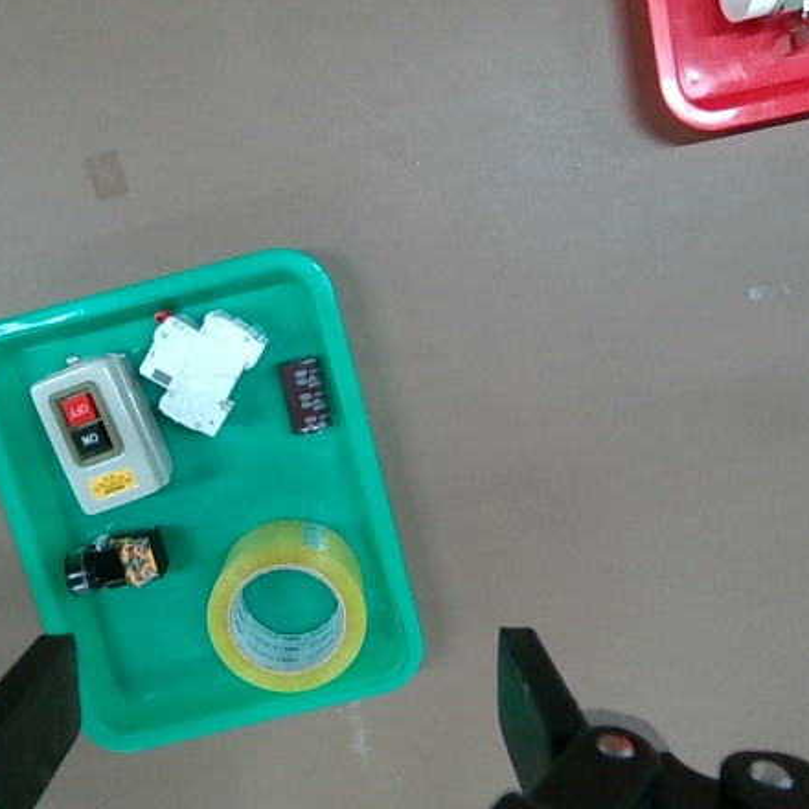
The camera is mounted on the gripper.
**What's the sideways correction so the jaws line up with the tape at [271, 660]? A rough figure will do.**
Estimate: 37 mm to the left.

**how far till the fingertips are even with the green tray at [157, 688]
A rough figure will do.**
Around 372 mm to go.

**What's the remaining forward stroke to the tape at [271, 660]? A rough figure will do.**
Roughly 332 mm.

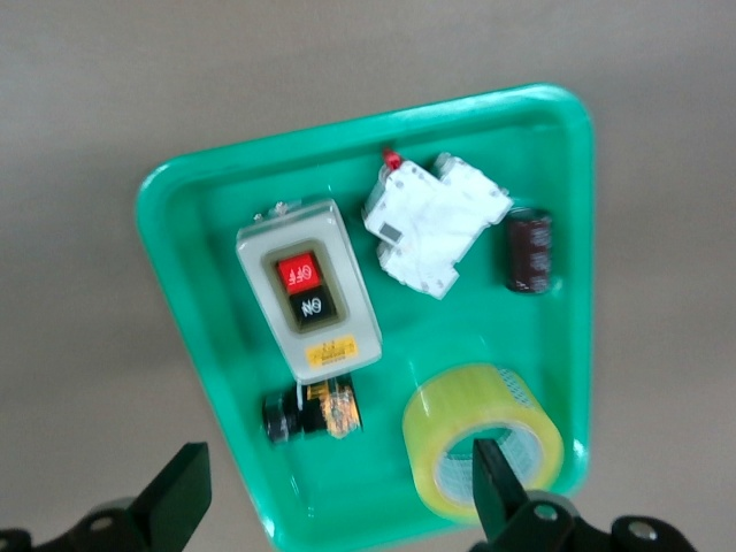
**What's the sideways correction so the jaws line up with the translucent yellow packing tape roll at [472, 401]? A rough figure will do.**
Estimate: 80 mm to the right.

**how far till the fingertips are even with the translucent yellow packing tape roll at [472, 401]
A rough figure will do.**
Around 141 mm to go.

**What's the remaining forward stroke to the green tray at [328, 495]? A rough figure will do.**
Roughly 202 mm.

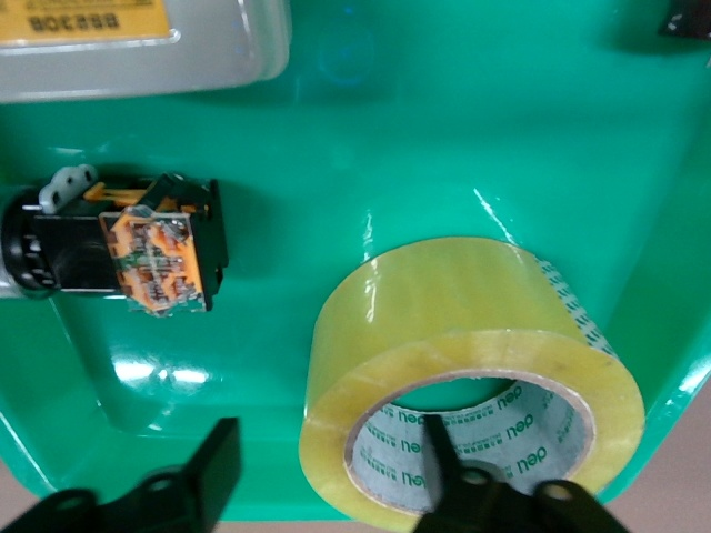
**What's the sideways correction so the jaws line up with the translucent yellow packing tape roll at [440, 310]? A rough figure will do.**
Estimate: 33 mm to the right.

